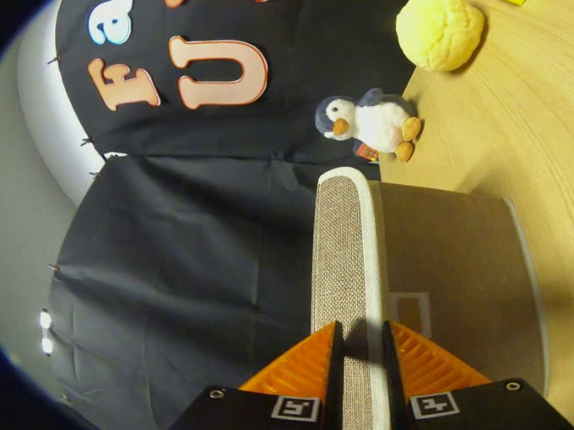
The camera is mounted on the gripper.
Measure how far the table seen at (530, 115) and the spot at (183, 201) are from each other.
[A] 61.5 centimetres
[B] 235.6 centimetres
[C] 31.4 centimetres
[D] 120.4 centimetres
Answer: [D] 120.4 centimetres
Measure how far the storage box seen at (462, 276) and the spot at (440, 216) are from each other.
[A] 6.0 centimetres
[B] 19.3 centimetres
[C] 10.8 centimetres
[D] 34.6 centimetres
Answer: [A] 6.0 centimetres
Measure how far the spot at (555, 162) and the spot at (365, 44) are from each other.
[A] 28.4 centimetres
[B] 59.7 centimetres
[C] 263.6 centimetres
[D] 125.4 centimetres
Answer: [B] 59.7 centimetres
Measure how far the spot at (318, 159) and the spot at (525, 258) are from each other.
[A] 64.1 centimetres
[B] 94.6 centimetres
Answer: [B] 94.6 centimetres
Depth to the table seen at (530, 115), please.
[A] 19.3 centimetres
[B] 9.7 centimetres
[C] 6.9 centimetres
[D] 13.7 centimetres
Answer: [A] 19.3 centimetres
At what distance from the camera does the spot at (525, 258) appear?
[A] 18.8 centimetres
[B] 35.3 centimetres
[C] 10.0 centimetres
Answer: [A] 18.8 centimetres
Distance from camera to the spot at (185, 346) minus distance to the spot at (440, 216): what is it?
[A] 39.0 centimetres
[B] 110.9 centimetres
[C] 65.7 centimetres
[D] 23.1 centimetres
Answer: [C] 65.7 centimetres
